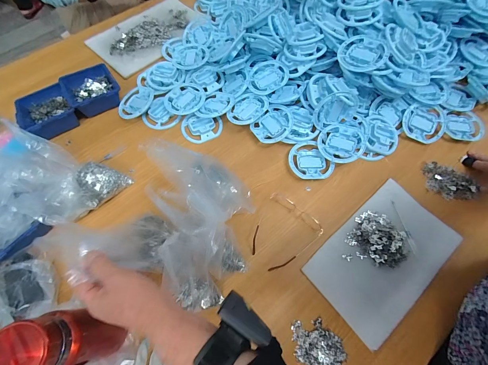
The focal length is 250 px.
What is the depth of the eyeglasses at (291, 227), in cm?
52.7
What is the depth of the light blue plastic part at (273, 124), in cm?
62.2
